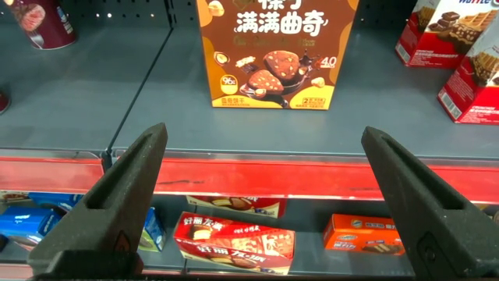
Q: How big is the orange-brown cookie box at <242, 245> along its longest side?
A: 0.242 m
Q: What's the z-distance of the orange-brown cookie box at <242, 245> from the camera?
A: 0.508 m
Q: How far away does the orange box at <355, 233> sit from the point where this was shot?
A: 0.541 m
